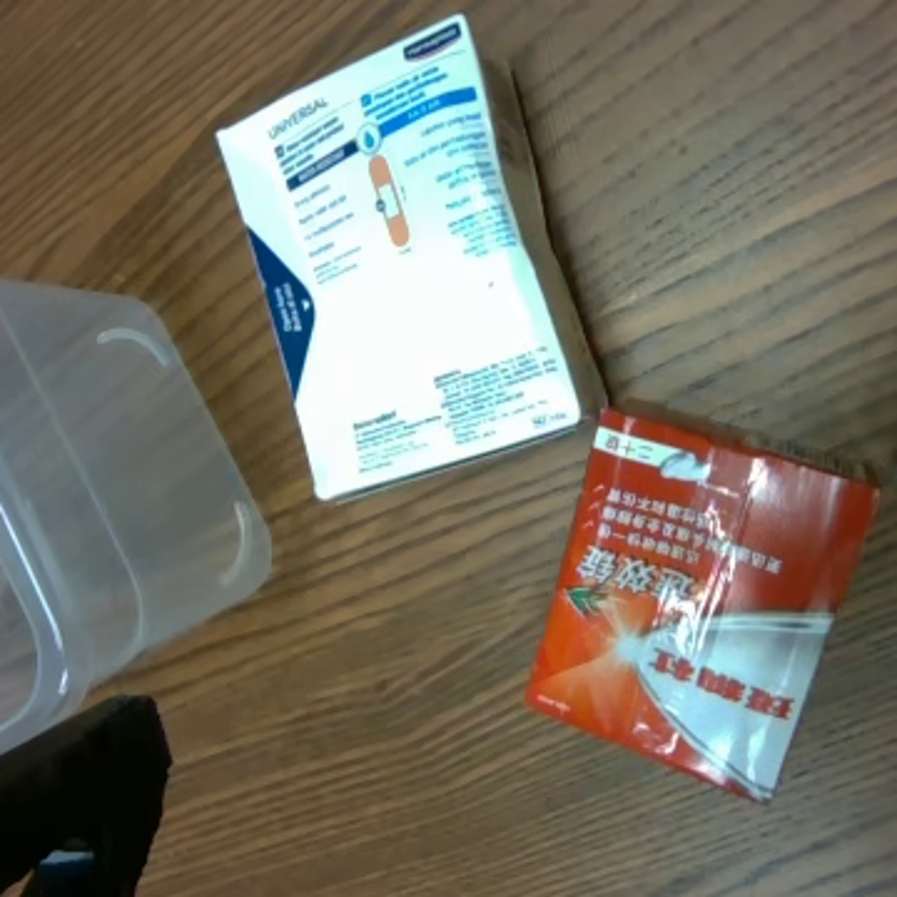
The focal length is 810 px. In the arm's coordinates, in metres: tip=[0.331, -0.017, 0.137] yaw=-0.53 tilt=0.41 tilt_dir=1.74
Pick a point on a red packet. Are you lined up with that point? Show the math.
Red packet: at (721, 531)
Spot straight below the gripper: (664, 531)
Offset right in the picture ≈ 0.015 m
Offset up in the picture ≈ 0.001 m
Picture right, in the arm's axes = (cos(yaw), sin(yaw)) = (cos(-0.53), sin(-0.53)) = (0.863, -0.506)
Picture up, in the arm's axes = (-sin(yaw), cos(yaw)) = (0.506, 0.863)
Move = offset right · picture right + offset up · picture up = 0.015 · (0.863, -0.506) + 0.001 · (0.506, 0.863) = (0.013, -0.007) m
Goal = tip + move = (0.331, -0.017) + (0.013, -0.007) = (0.344, -0.024) m
Length of the move = √(0.013² + (-0.007)²) = 0.015 m
Lined up (within 0.02 m)? 0.015 < 0.02, so yes
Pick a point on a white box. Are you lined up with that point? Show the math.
White box: at (442, 374)
Spot straight below the gripper: (664, 531)
Offset right in the picture ≈ -0.058 m
Offset up in the picture ≈ 0.039 m
Picture right, in the arm's axes = (cos(yaw), sin(yaw)) = (cos(-0.53), sin(-0.53)) = (0.863, -0.506)
Picture up, in the arm's axes = (-sin(yaw), cos(yaw)) = (0.506, 0.863)
Move = offset right · picture right + offset up · picture up = -0.058 · (0.863, -0.506) + 0.039 · (0.506, 0.863) = (-0.030, 0.063) m
Goal = tip + move = (0.331, -0.017) + (-0.030, 0.063) = (0.301, 0.046) m
Length of the move = √((-0.030)² + 0.063²) = 0.070 m
Lined up (within 0.02 m)? 0.070 ≥ 0.02, so no
